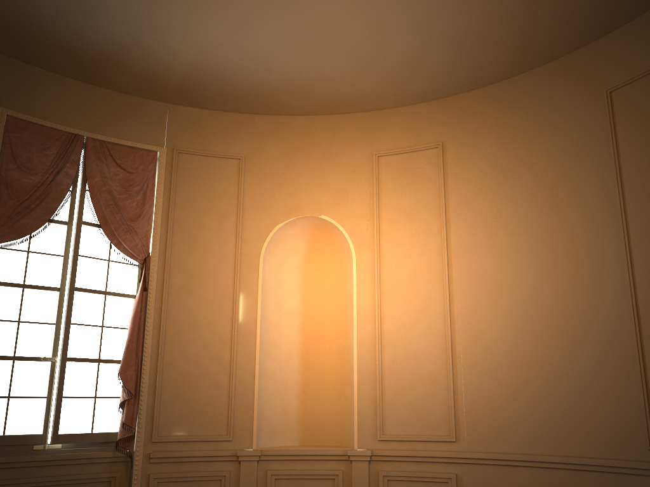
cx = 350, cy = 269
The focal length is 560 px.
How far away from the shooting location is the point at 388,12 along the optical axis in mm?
4399

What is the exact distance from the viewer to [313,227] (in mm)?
5873

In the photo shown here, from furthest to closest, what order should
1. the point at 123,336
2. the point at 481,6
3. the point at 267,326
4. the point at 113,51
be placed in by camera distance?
the point at 267,326 > the point at 123,336 > the point at 113,51 > the point at 481,6

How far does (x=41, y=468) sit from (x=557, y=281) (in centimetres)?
456

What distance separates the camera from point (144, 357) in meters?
5.09

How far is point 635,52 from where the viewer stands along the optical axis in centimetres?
443

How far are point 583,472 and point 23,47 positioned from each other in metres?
5.74

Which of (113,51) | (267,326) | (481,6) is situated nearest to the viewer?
(481,6)

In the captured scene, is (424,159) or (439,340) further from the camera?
(424,159)

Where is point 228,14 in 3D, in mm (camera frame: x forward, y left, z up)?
(4407, 961, 2000)

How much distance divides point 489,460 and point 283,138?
370cm

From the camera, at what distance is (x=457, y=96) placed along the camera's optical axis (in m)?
5.56

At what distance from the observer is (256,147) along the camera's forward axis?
5836 mm

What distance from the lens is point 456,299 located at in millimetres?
5130

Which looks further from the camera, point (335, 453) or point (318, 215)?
point (318, 215)

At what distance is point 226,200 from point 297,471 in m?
2.70

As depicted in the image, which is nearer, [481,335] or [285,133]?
[481,335]

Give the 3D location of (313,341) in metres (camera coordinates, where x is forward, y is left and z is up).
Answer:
(5.85, 0.39, -0.75)

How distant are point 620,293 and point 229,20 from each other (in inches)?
146

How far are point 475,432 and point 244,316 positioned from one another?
2.37 meters

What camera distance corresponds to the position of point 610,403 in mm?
4202

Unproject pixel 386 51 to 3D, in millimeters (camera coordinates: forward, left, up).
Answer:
(4874, -305, 1893)

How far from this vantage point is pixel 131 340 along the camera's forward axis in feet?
16.4
